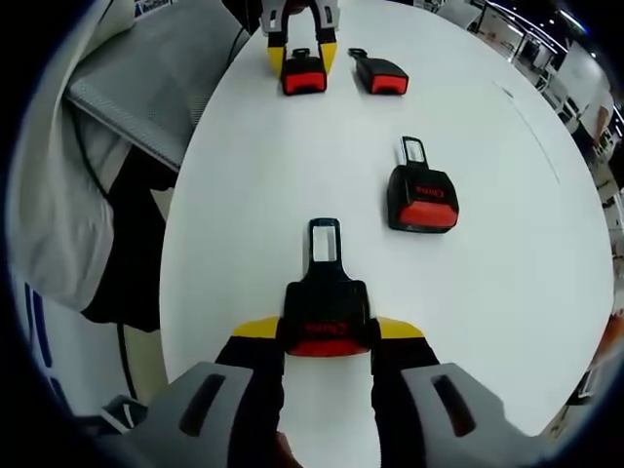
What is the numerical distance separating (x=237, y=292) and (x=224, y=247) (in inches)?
1.44

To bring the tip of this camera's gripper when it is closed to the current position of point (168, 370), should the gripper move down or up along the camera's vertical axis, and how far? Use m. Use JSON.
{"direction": "down", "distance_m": 0.056}

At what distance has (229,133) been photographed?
0.191m

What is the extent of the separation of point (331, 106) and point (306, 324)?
21.9 cm

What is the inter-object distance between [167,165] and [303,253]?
0.178 m

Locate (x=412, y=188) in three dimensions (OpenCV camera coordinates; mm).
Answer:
(67, -32, 133)

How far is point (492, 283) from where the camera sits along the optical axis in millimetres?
137

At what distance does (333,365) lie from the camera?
12.1 centimetres

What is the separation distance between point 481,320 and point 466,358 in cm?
3.6

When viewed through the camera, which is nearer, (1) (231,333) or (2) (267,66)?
(1) (231,333)

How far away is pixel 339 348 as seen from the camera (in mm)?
104

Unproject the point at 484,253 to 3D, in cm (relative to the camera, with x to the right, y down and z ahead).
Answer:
(15.5, 1.9, 14.7)

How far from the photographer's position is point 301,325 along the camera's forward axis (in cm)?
10.8

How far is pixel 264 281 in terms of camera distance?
0.462ft

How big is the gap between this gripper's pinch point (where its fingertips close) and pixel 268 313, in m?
0.040

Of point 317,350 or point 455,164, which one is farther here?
point 455,164

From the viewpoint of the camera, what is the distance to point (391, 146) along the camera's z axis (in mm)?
184

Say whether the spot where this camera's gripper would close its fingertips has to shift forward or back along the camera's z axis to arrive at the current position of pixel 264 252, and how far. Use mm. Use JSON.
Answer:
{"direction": "forward", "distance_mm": 23}

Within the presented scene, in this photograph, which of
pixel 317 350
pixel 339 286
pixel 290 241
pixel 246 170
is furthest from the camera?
pixel 246 170

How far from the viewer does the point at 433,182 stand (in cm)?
13.5

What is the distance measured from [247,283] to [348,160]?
13.3cm

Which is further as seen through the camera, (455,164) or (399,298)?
(455,164)

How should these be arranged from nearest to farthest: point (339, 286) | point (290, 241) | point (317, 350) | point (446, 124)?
1. point (317, 350)
2. point (339, 286)
3. point (290, 241)
4. point (446, 124)

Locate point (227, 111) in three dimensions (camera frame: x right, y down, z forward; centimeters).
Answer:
(-11.2, -15.1, 20.6)

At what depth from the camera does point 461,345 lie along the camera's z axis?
121mm

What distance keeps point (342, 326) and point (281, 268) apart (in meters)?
0.061

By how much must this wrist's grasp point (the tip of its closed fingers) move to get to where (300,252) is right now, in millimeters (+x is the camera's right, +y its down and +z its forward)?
(-16, -48, 23)
